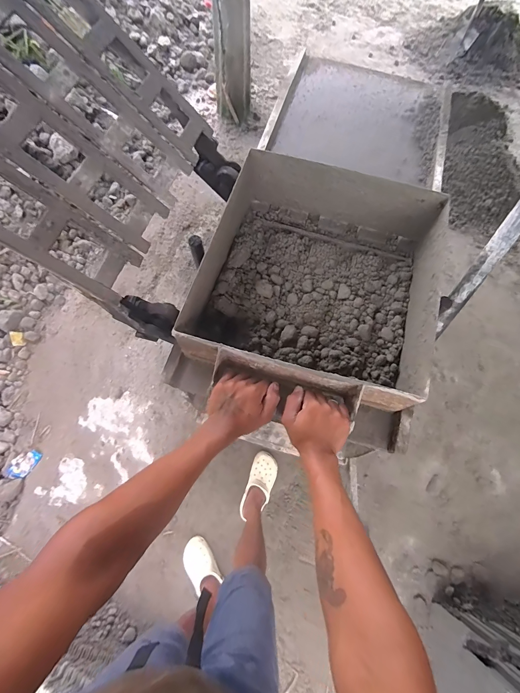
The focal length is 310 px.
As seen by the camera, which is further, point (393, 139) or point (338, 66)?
point (338, 66)

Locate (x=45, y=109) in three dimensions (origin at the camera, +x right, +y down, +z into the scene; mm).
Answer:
(-346, -383, 499)

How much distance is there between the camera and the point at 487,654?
3.301 feet

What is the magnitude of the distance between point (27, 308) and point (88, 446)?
33.76 inches

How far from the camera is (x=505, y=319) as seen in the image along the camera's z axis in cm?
162.7

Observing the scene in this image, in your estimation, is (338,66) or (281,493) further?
(281,493)

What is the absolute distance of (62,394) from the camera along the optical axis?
1521mm

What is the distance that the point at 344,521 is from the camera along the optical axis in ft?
1.278

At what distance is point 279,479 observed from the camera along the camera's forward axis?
135.5 centimetres

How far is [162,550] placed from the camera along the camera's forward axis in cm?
129.0

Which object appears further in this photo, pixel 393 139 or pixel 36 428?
pixel 36 428

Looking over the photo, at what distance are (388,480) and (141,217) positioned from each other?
1429mm

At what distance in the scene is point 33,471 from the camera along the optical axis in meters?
1.371

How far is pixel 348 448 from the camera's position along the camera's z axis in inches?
32.20

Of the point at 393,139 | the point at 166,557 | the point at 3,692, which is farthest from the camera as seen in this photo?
the point at 166,557

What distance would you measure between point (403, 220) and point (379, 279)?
0.161 metres

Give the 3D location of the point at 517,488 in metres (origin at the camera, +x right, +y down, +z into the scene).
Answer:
(1.255, 0.690, 1.505)

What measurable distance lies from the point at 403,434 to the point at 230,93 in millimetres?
2349

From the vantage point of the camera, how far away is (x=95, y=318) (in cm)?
163.3

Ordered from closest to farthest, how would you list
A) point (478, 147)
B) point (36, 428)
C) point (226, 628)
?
1. point (226, 628)
2. point (36, 428)
3. point (478, 147)

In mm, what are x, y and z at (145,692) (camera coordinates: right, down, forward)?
(-149, 450, 402)

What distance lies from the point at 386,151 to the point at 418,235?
36.8 cm

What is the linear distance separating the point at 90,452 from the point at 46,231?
1198 mm
